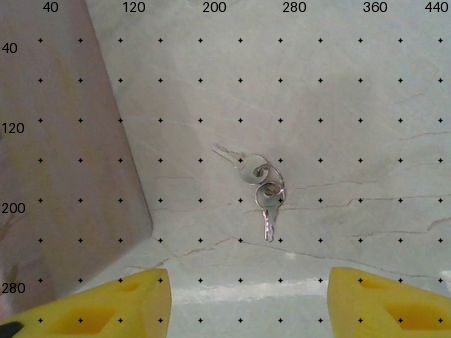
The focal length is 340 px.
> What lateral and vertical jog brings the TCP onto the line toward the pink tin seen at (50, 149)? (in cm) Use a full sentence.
Along its own axes, the gripper should go toward the pink tin seen at (50, 149) by 7.5 centimetres to the left and 1.9 centimetres up.
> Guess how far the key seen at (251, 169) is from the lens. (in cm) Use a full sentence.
The key seen at (251, 169) appears at a camera distance of 16.3 centimetres.
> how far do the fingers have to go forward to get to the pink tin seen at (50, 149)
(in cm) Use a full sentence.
Looking down the gripper's axis, the fingertips are behind the pink tin seen at (50, 149) by 4.8 centimetres.
